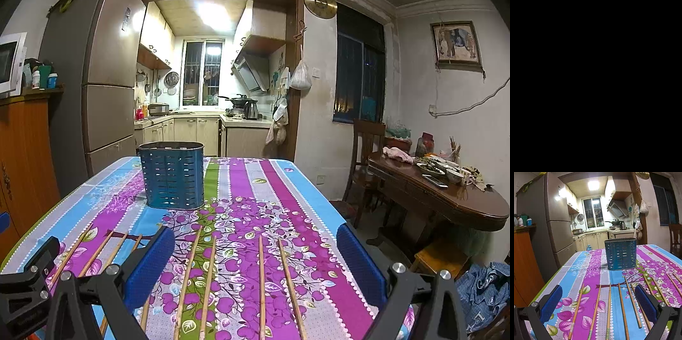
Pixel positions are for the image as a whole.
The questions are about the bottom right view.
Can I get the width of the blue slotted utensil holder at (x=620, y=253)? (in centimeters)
14.5 cm
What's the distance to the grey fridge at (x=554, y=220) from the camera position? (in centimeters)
86.0 cm
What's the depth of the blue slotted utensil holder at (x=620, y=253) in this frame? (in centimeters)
40.0 cm
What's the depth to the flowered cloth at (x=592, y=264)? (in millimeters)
533 mm
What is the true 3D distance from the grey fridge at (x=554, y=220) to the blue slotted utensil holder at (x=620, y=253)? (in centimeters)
84.7 cm
